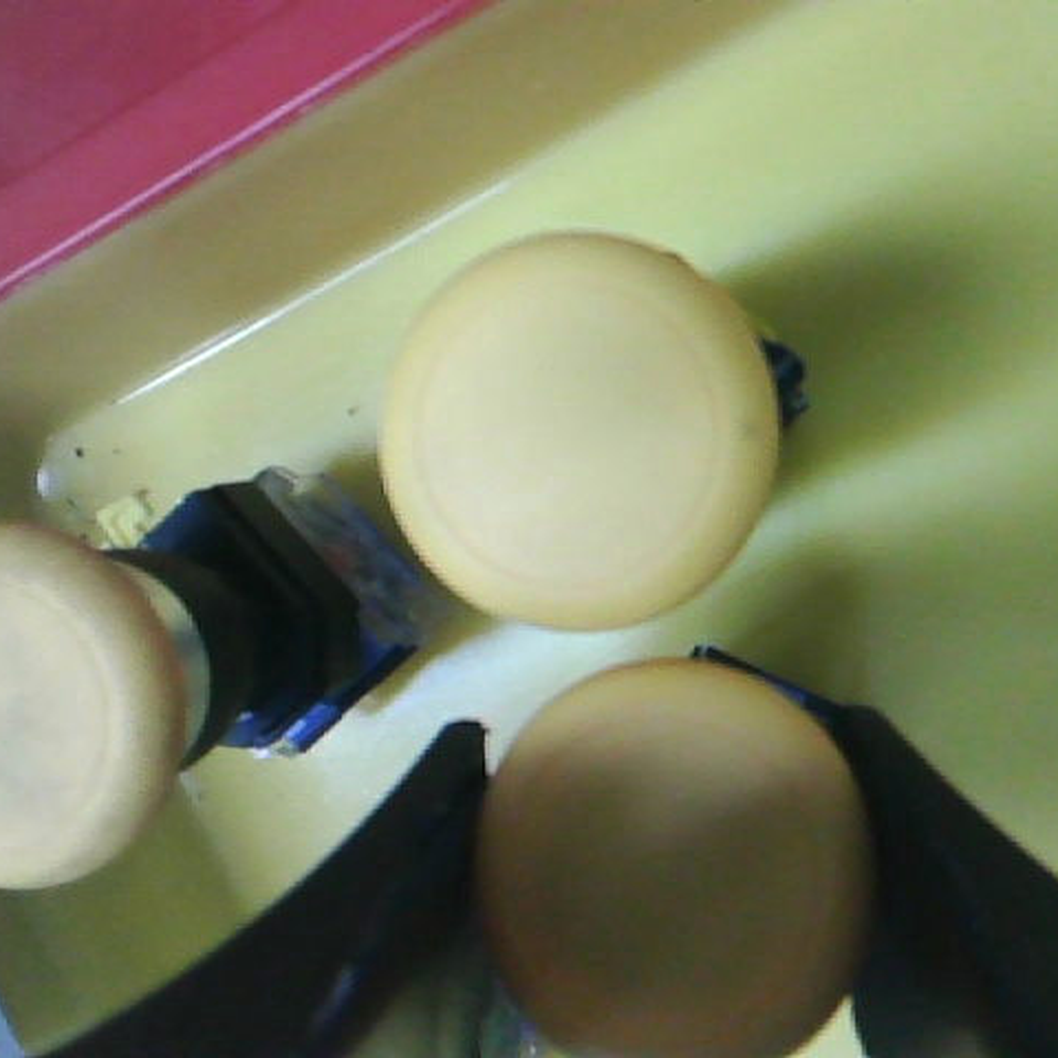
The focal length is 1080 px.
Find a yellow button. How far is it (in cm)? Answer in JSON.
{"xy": [578, 439], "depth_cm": 10.3}
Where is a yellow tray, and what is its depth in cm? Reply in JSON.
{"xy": [1052, 236], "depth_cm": 17.0}
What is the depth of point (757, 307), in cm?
17.6
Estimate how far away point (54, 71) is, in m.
0.189
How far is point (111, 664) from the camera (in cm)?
11.0
